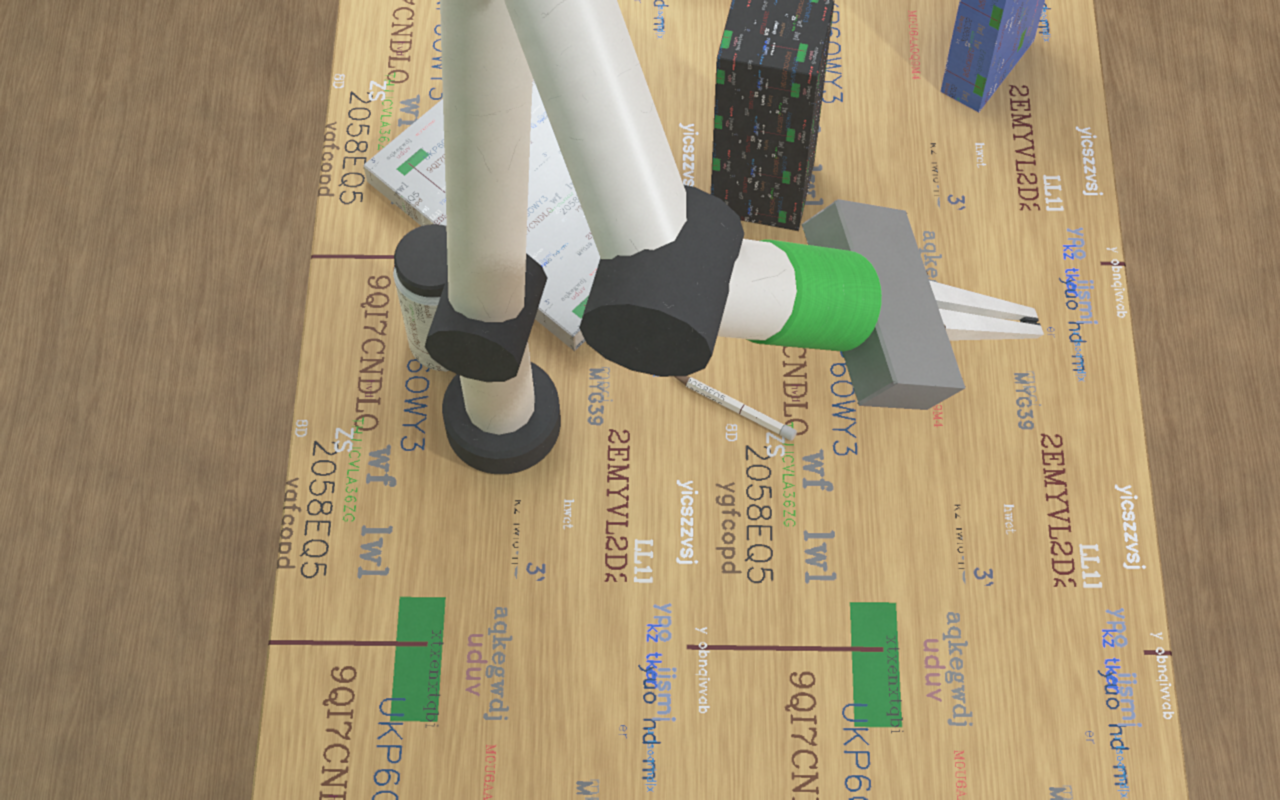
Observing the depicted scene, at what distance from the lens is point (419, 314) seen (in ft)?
4.733

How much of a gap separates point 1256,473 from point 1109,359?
0.857 meters

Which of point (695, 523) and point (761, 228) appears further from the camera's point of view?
point (761, 228)

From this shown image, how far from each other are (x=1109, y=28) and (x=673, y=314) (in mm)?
1829

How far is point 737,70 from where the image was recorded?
1.414 metres

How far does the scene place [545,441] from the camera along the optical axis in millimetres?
1462

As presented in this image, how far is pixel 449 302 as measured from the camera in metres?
1.322

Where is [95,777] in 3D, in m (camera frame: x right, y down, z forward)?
(-0.592, 0.410, 2.131)

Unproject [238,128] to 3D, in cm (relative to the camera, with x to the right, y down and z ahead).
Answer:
(-51.9, -35.1, 253.5)

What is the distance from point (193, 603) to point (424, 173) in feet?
2.742

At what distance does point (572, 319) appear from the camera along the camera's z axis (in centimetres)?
151.6

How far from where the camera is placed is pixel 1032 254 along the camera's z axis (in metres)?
1.568

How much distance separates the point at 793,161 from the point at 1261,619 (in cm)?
101.5

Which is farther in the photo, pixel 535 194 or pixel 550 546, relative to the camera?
pixel 535 194

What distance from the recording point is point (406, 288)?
4.673 feet

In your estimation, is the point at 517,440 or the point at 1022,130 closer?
the point at 517,440

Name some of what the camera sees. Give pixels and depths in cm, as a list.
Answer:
- box [769,107]: 144.4 cm

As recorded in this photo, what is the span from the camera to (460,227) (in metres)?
1.214
